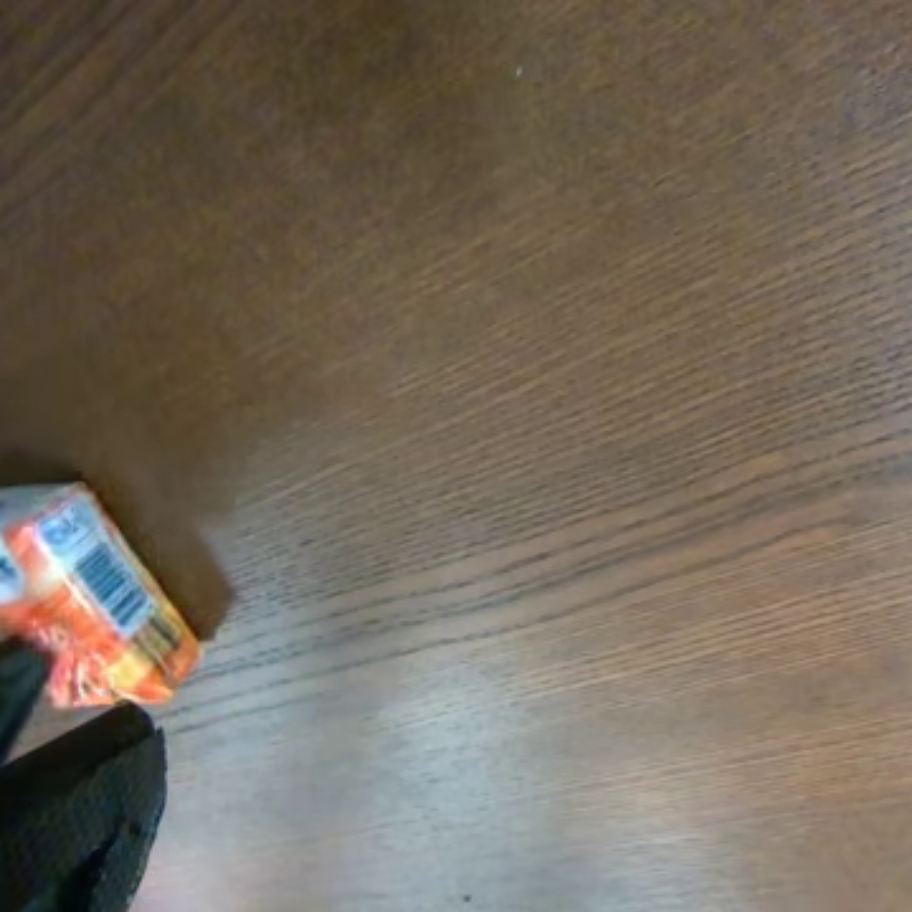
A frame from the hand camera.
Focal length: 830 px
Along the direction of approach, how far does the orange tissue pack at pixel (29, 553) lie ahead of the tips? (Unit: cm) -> About 13.1 cm along the axis.
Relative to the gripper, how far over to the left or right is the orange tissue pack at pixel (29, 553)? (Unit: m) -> 0.153 m to the left, roughly.
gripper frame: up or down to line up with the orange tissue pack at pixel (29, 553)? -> It's down in the gripper's frame.
